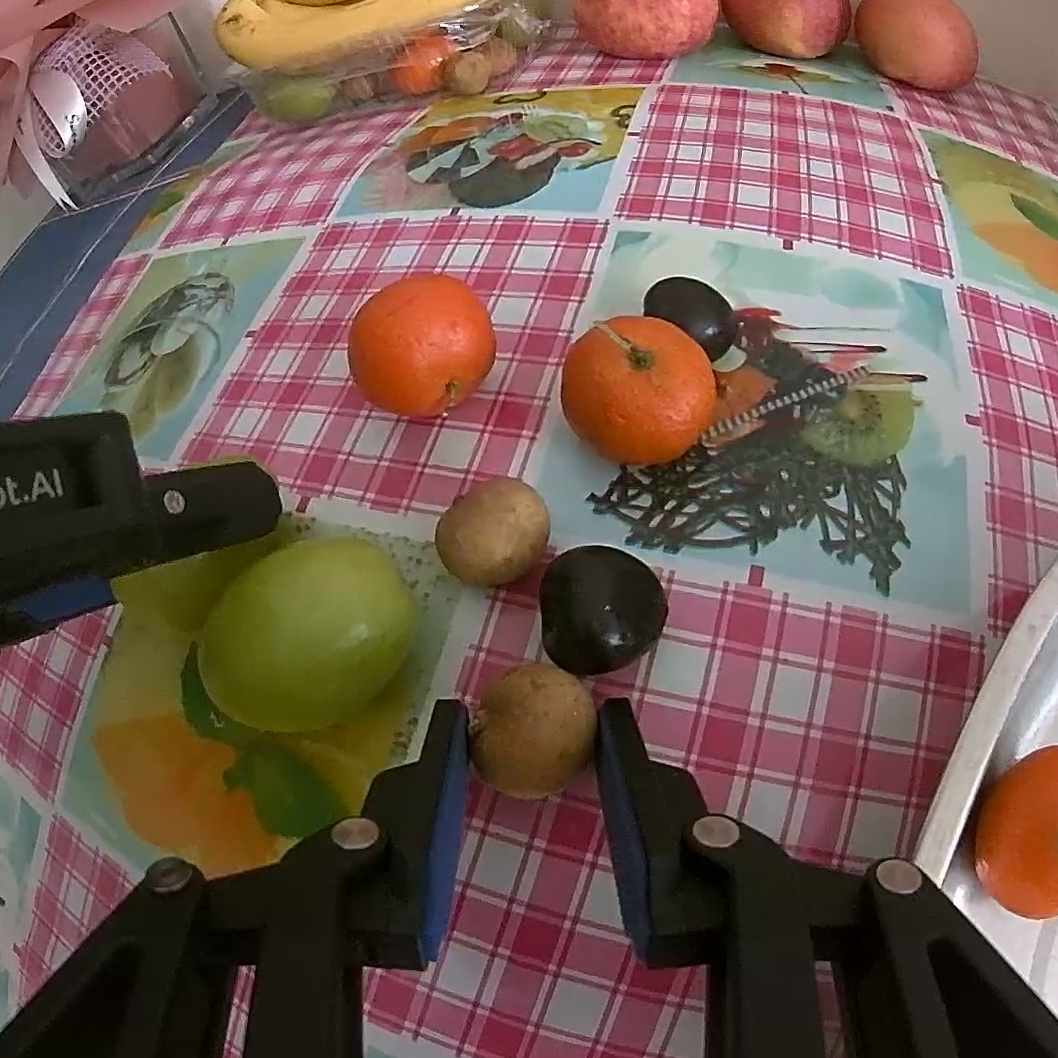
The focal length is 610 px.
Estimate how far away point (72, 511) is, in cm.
6.8
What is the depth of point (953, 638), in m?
0.119
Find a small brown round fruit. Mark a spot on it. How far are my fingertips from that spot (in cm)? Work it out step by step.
Where the fingertips would meet: pixel (530, 730), depth ≈ 12.9 cm
Small brown round fruit: pixel (536, 711), depth ≈ 11.2 cm
Forward = object depth - fingertip depth = 11.2 - 12.9 = -1.7 cm
Right of the fingertips ≈ 0.1 cm
Down from the fingertips ≈ -0.9 cm
Distance = sqrt(forward^2 + right^2 + down^2) = sqrt((-1.7)^2 + 0.1^2 + (-0.9)^2) = 1.9 cm
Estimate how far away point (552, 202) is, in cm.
20.0
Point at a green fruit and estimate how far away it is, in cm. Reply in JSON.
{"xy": [308, 634], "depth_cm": 11.7}
